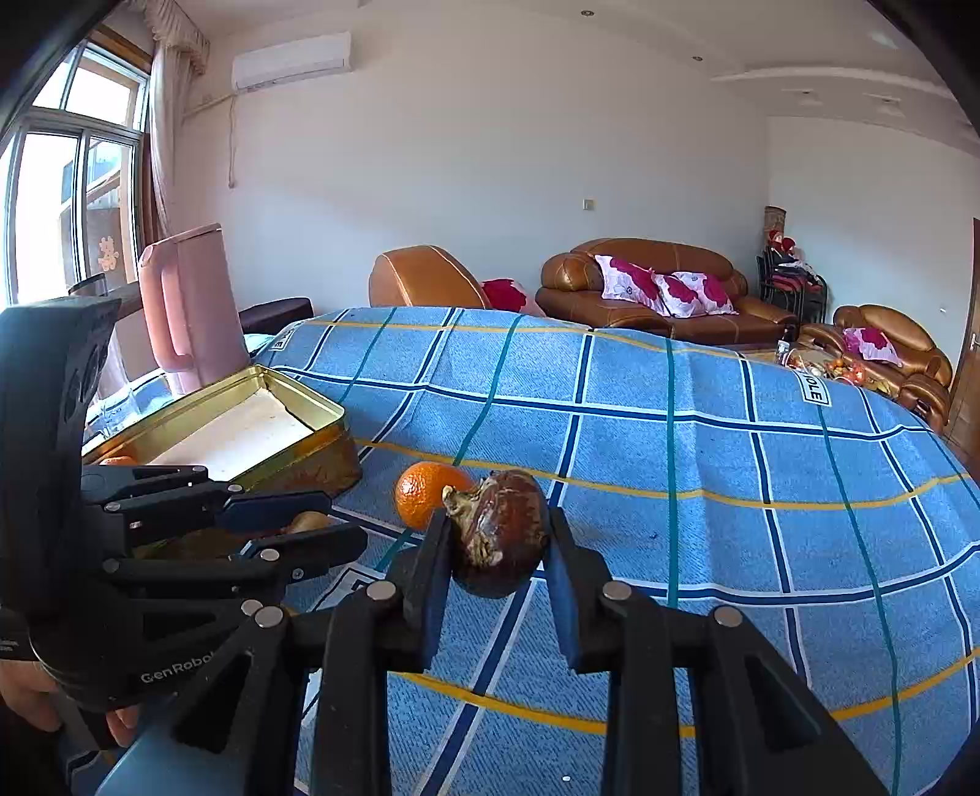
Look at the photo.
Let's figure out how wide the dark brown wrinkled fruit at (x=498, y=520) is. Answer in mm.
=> 27 mm
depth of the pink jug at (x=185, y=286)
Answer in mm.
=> 322 mm
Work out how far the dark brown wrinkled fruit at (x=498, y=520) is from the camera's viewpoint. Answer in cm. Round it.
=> 10 cm
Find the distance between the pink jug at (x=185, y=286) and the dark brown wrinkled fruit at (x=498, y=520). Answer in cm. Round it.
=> 48 cm
